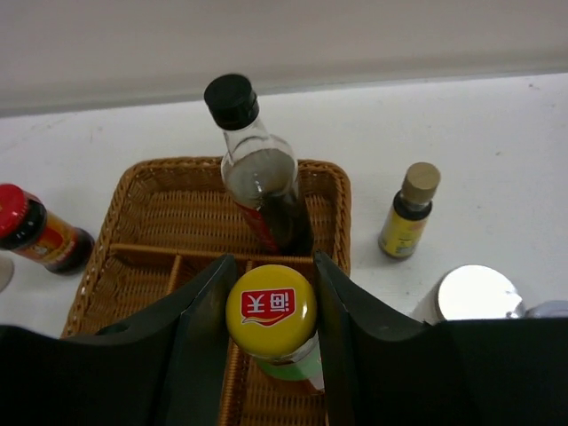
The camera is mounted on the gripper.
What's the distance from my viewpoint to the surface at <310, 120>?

about 534 millimeters

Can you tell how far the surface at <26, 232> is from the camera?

about 367 millimeters

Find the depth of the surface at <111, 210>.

about 427 millimeters

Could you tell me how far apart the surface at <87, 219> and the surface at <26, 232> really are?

about 135 millimeters

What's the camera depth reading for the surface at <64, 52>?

about 557 millimeters

